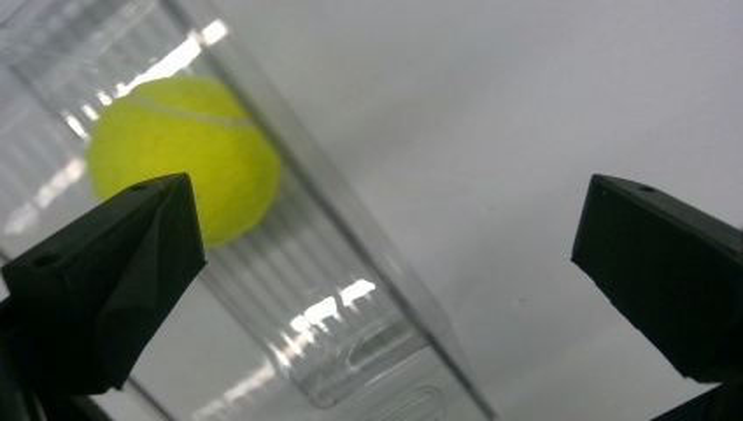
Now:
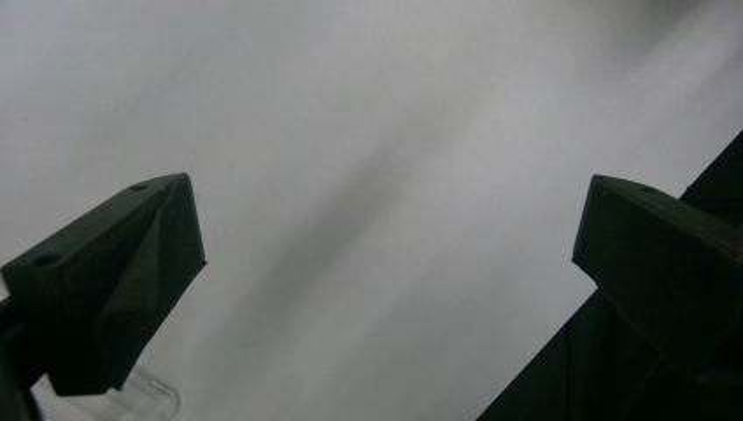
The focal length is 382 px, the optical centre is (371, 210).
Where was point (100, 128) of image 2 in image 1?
[462, 93]
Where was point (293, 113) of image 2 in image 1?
[617, 113]
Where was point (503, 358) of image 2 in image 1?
hidden
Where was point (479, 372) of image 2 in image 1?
hidden
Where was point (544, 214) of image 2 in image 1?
out of view
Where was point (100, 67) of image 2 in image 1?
[480, 42]
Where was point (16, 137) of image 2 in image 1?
[399, 87]
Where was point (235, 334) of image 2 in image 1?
[506, 284]
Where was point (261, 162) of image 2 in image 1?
[577, 149]
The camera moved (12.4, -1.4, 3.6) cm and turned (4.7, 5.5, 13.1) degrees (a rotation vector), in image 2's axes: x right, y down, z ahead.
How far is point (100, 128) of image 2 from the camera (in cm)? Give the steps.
In image 1: (462, 93)
Lens distortion: small
With the camera's turn undone = (462, 93) rotated by (-4.7, -5.5, -13.1) degrees = (399, 115)
Parallax in x = 399 − 100 = 299 px
Pixels from centre = 399 − 371 = 28 px
Depth = (focal length × move right − pixels from centre × move ahead) ÷ parallax = (382 × 12.4 − 28 × 3.6) ÷ 299 = (4736.8 − 100.8) ÷ 299 = 4636 ÷ 299 = 15.5 cm
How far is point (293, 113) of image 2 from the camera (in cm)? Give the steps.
In image 1: (617, 113)
Lens distortion: small
With the camera's turn undone = (617, 113) rotated by (-4.7, -5.5, -13.1) degrees = (541, 104)
Parallax in x = 541 − 293 = 248 px
Pixels from centre = 541 − 371 = 170 px
Depth = (focal length × move right − pixels from centre × move ahead) ÷ parallax = (382 × 12.4 − 170 × 3.6) ÷ 248 = (4736.8 − 612) ÷ 248 = 4124.8 ÷ 248 = 16.6 cm
